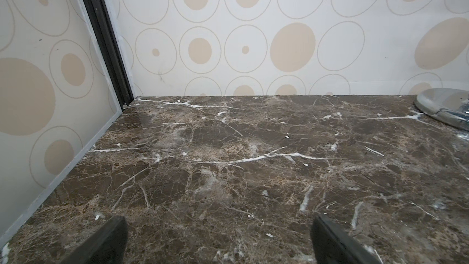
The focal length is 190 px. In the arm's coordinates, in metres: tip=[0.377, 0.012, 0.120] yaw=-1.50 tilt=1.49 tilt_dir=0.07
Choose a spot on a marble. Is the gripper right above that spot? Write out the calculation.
Marble: at (219, 174)
Going straight down, the gripper lands: below the picture
Error right in the picture ≈ -0.001 m
Error up in the picture ≈ 0.136 m
Picture right, in the arm's axes = (cos(yaw), sin(yaw)) = (cos(-1.50), sin(-1.50)) = (0.071, -0.997)
Picture up, in the arm's axes = (-sin(yaw), cos(yaw)) = (0.997, 0.071)
Move = error right × picture right + error up × picture up = -0.001 × (0.071, -0.997) + 0.136 × (0.997, 0.071) = (0.136, 0.011) m
Goal = tip + move = (0.377, 0.012) + (0.136, 0.011) = (0.513, 0.023) m
Length of the move = √(0.136² + 0.011²) = 0.136 m
Lined up (within 0.02 m)? 0.136 ≥ 0.02, so no
